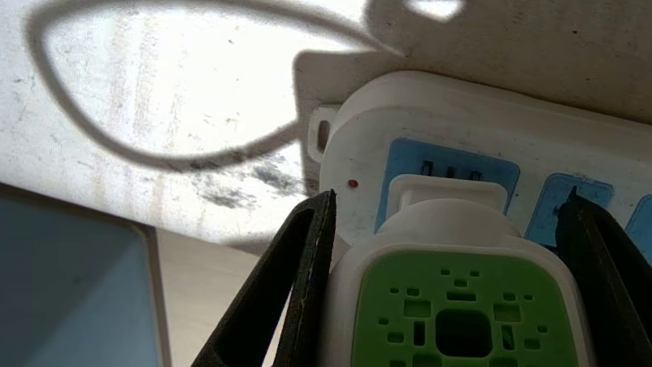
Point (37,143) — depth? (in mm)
Approximately 216 millimeters.
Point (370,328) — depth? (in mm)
Approximately 81 millimeters.
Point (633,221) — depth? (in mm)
Approximately 138 millimeters.
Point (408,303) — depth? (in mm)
Approximately 84 millimeters.
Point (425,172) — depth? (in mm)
Approximately 148 millimeters.
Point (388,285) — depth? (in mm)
Approximately 87 millimeters.
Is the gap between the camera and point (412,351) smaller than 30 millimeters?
No.
